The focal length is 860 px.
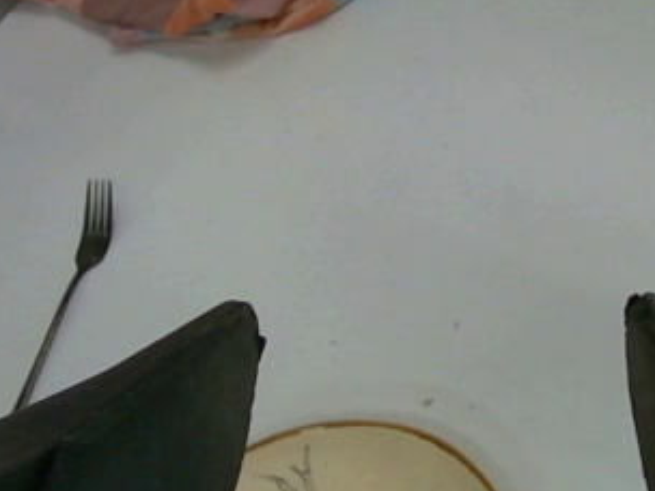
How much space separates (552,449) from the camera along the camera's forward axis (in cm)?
42.1

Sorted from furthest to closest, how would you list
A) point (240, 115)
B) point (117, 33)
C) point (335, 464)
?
1. point (117, 33)
2. point (240, 115)
3. point (335, 464)

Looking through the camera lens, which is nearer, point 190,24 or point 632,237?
point 632,237

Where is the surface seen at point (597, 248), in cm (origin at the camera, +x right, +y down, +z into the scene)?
(15.3, 0.2, 46.6)

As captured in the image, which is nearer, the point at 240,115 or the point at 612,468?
the point at 612,468

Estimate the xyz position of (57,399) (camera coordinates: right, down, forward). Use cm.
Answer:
(-3.1, 1.8, 10.8)

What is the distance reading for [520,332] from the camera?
0.459m

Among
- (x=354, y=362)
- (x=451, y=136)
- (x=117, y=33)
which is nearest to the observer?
(x=354, y=362)

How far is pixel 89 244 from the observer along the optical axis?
0.604m

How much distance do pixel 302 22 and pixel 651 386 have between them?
556 mm

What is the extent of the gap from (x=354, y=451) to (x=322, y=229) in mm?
154

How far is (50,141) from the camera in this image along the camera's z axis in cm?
67.9

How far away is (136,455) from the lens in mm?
101

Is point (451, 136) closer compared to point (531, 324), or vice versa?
point (531, 324)

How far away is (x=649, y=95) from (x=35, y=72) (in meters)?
0.490

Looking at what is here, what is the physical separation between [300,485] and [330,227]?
16.4 cm

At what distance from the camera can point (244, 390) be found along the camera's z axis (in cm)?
14.4

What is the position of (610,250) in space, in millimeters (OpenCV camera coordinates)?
(159, 3, 463)

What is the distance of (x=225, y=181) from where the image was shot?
59.4cm

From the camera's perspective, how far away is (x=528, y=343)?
1.491ft

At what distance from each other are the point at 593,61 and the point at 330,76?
0.186 metres

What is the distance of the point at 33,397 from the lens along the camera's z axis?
557 mm

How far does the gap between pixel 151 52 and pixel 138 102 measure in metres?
0.051
